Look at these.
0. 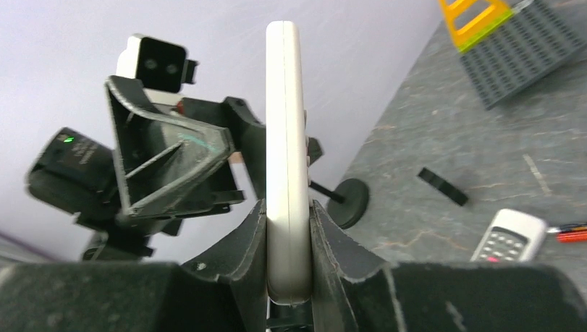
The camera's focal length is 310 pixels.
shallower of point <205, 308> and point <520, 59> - point <205, 308>
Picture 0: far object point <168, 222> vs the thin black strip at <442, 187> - the thin black strip at <442, 187>
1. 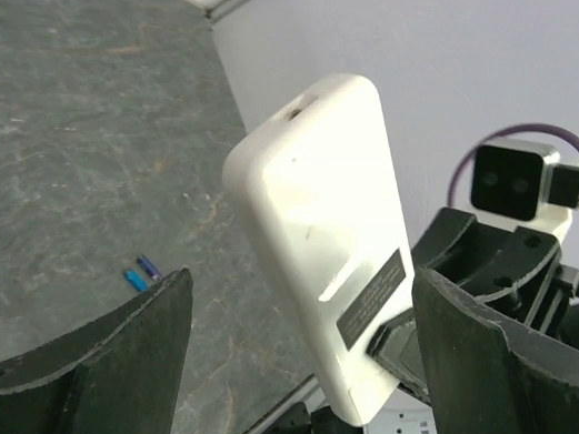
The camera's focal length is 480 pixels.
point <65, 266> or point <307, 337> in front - point <307, 337>
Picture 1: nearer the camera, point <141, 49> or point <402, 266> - point <402, 266>
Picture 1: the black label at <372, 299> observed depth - 0.16 metres
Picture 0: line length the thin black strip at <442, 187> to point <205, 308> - 0.43 metres
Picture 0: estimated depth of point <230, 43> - 0.63 metres
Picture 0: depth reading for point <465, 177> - 0.48 metres
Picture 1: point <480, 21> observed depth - 0.77 metres
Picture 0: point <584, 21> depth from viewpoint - 0.44 metres
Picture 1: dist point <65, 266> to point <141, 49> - 0.38 metres
